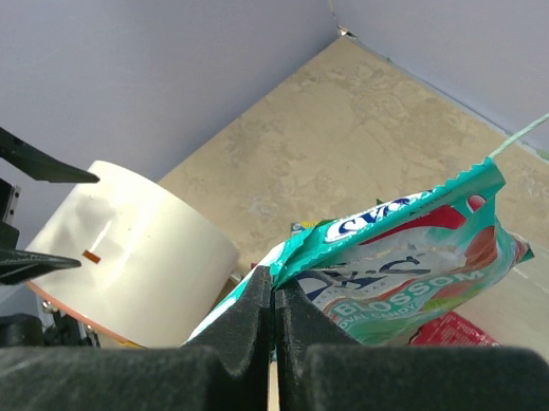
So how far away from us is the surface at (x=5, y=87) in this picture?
26.1 inches.

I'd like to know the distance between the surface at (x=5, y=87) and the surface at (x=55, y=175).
13.3 inches.

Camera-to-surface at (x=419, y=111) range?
26.7 inches.

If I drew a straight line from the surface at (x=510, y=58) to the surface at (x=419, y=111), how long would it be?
6.9 inches.

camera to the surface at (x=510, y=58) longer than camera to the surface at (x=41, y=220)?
No.

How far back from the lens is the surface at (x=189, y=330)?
21.1 inches.

